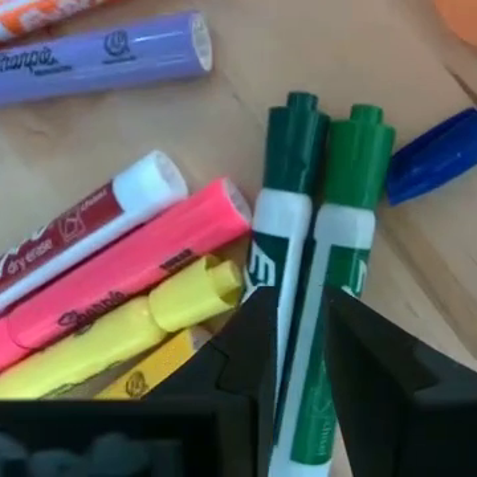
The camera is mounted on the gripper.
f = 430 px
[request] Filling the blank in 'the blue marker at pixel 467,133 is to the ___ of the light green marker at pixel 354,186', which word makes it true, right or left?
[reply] right
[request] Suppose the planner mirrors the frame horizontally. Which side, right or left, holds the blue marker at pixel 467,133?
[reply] left
